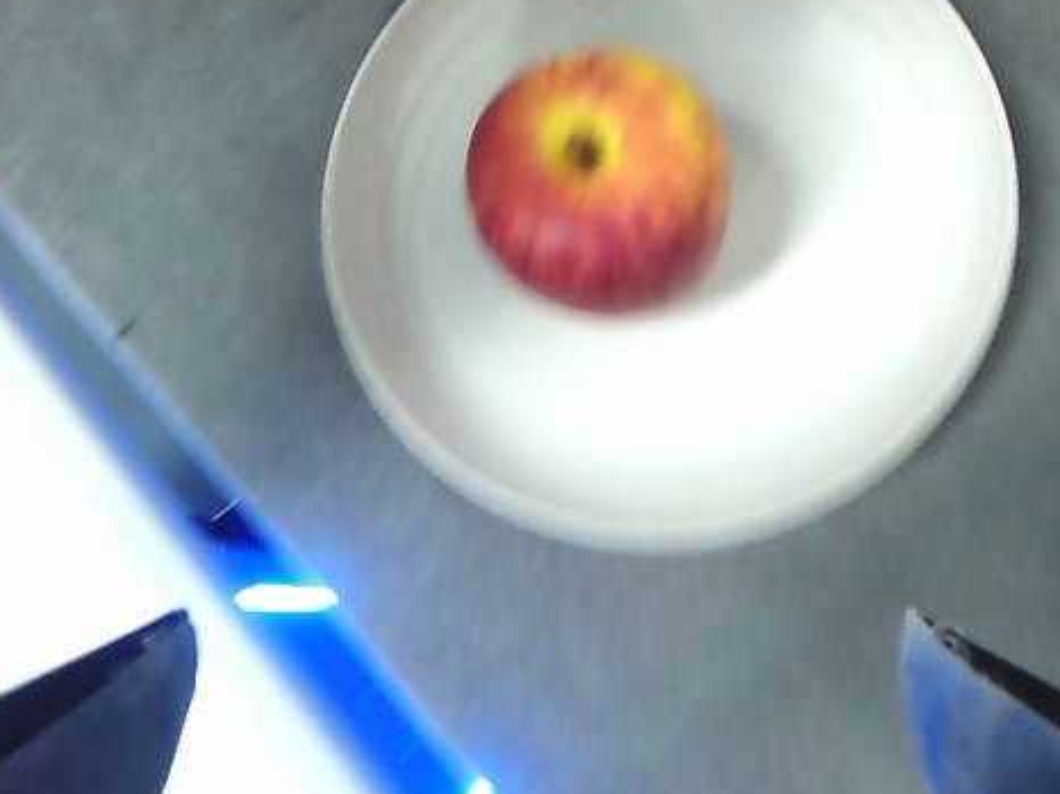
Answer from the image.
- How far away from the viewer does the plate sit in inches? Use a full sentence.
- From the viewpoint of this photo, the plate is 12.2 inches away.
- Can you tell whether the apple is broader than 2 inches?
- Yes.
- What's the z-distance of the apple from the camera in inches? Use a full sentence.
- From the lens, the apple is about 10.0 inches away.
